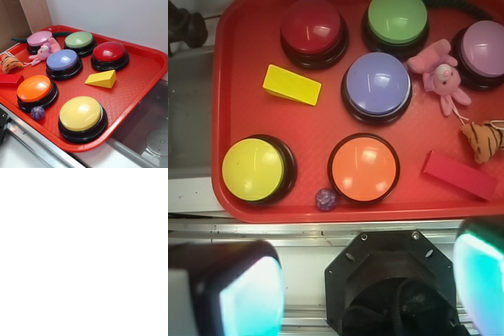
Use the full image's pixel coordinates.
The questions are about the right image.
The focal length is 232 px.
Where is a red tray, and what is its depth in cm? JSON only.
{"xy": [236, 84], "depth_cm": 29.9}
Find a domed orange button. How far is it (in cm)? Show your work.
Location: (364, 168)
Edge pixels: (327, 168), (399, 168)
Span in pixels = 399 - 327 = 72 px
Actual span ≈ 8.2 cm
Depth = focal length × actual span / span in pixels = 232 × 8.2 / 72 = 26.4 cm
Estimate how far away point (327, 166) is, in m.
0.290
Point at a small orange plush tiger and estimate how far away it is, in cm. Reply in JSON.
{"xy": [489, 139], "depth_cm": 25.7}
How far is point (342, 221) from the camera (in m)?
0.277
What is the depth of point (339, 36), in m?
0.275
